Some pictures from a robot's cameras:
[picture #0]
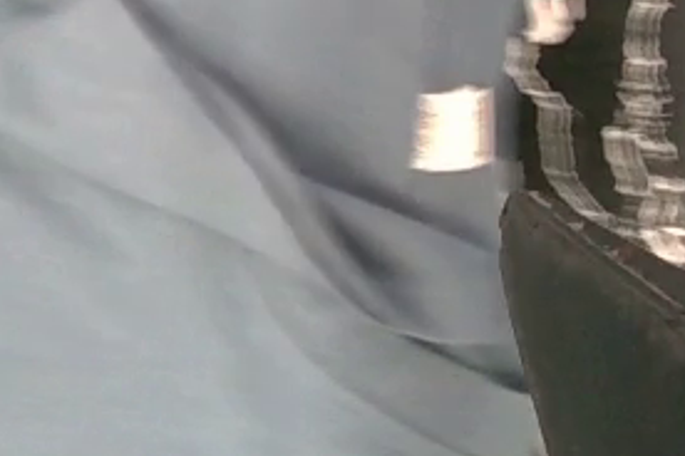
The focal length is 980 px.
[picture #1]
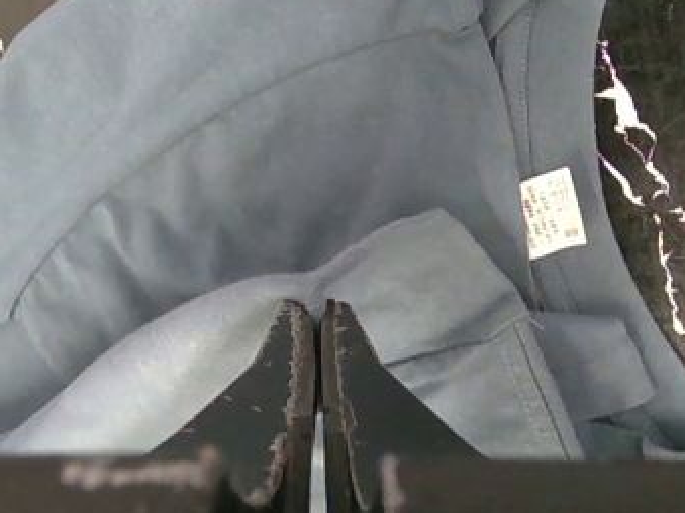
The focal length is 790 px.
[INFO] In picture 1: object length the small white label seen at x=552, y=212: 0.026 metres
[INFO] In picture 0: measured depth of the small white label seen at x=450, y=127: 0.333 metres
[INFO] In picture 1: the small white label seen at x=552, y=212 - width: 0.017 metres
